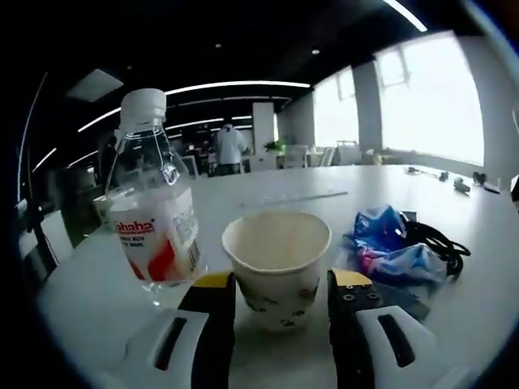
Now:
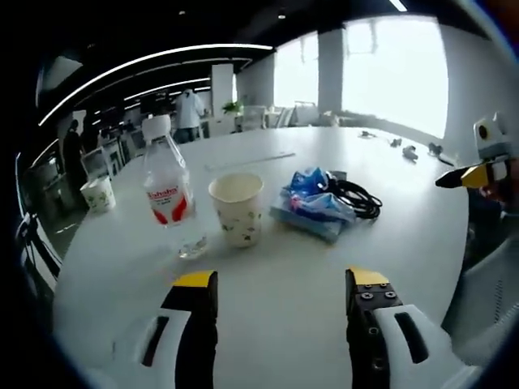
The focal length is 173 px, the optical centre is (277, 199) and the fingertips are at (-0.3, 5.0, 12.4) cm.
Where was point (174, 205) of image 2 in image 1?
[152, 253]
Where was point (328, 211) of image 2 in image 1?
[414, 271]
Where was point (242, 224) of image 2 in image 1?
[285, 308]
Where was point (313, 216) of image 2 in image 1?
[393, 280]
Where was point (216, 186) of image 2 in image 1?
[240, 234]
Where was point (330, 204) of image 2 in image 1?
[418, 261]
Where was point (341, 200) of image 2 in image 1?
[432, 253]
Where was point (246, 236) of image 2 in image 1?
[289, 322]
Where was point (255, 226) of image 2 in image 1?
[306, 308]
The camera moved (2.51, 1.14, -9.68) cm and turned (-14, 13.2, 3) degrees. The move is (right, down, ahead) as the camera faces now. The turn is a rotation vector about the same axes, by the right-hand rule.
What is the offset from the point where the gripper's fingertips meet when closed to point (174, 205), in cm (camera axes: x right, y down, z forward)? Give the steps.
In image 1: (152, 253)
Lens distortion: significant, but it mostly cancels in the depth
With the camera's turn undone = (152, 253) rotated by (14, -13.2, -3) degrees = (91, 224)
Parallax in x = 91 − 174 = -83 px
Pixels from centre = 91 − 277 = -186 px
Depth = (focal length × move right − pixels from centre × move ahead) / parallax = (173 × 2.51 − (-186) × (-9.68)) / (-83) = (434.23 − 1800.48) / (-83) = -1366.25 / (-83) = 16.5 cm
Right of the camera ≈ -11.3 cm
Down from the camera ≈ 0.6 cm
Offset = (right, down, depth) − fingertips = (-11.3, 0.6, 16.5) − (-0.3, 5.0, 12.4) = (-11.0, -4.4, 4.1) cm
Between the fingers? no
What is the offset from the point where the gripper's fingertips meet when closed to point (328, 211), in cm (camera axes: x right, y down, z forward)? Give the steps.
In image 1: (414, 271)
Lens distortion: too large to triangulate
Depth ≈ 24.6 cm
Right of the camera = (x − centre x) × depth / focal length = (328 − 277) × 24.6 / 173 = 7.3 cm
Down from the camera = (y − centre y) × depth / focal length = (211 − 199) × 24.6 / 173 = 1.7 cm
Offset = (right, down, depth) − fingertips = (7.3, 1.7, 24.6) − (-0.3, 5.0, 12.4) = (7.6, -3.3, 12.2) cm
Between the fingers? no
